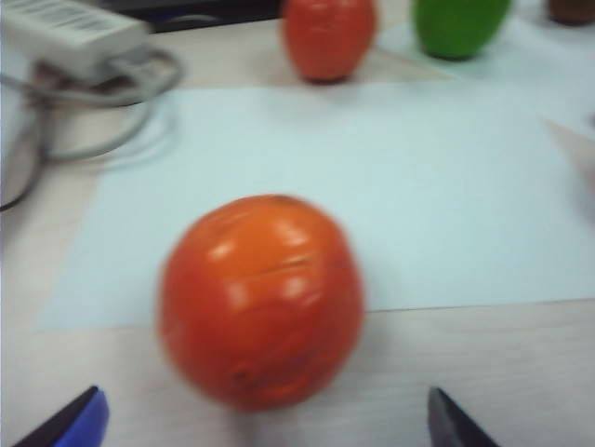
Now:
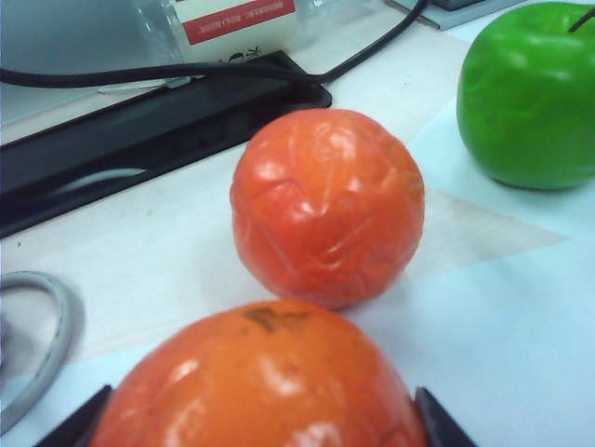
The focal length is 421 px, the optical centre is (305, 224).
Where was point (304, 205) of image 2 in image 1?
[319, 0]
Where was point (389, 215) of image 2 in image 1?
[357, 16]
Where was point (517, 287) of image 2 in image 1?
[417, 90]
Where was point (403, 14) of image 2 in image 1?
out of view
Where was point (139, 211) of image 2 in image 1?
[216, 38]
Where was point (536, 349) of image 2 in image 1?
[415, 109]
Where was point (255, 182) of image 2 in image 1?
out of view
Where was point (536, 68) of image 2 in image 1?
out of view
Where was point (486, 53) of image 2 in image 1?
out of view
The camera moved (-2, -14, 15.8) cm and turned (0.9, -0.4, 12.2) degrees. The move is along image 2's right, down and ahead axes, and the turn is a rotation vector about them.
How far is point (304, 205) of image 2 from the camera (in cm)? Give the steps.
In image 1: (319, 0)
Lens distortion: small
With the camera's turn undone = (319, 0) rotated by (-0.9, 0.4, -12.2) degrees = (275, 10)
Parallax in y = 10 - 205 = -195 px
Pixels from centre = 10 - 224 = -214 px
Depth = (focal length · move down - pixels from centre · move ahead) / parallax = (421 · (-14) - (-214) · 15.8) / (-195) = (-5894 - (-3381.2)) / (-195) = -2512.8 / (-195) = 12.9 cm
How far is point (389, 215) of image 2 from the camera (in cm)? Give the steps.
In image 1: (357, 16)
Lens distortion: small
With the camera's turn undone = (357, 16) rotated by (-0.9, 0.4, -12.2) degrees = (315, 17)
Parallax in y = 17 - 215 = -198 px
Pixels from centre = 17 - 224 = -207 px
Depth = (focal length · move down - pixels from centre · move ahead) / parallax = (421 · (-14) - (-207) · 15.8) / (-198) = (-5894 - (-3270.6)) / (-198) = -2623.4 / (-198) = 13.2 cm
